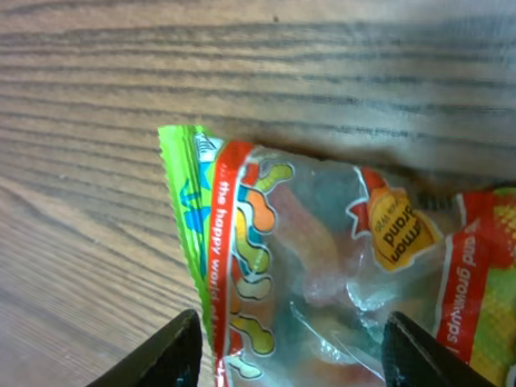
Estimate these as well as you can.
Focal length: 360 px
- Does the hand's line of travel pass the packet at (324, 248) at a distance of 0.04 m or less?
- Yes.
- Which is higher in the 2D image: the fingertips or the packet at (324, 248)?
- The packet at (324, 248).
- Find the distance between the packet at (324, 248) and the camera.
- ~0.10 m.
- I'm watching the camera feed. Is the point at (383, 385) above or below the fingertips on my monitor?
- Below.
